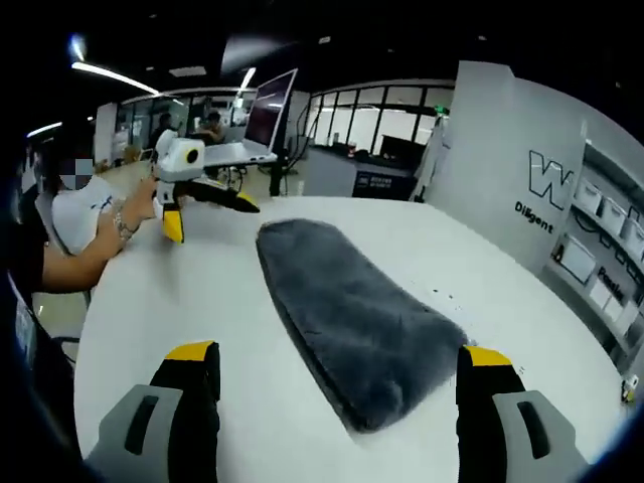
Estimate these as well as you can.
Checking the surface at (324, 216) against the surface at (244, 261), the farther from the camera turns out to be the surface at (324, 216).
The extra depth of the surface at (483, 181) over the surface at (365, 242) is 56.5 in.
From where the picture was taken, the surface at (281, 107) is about 16.9 in away.
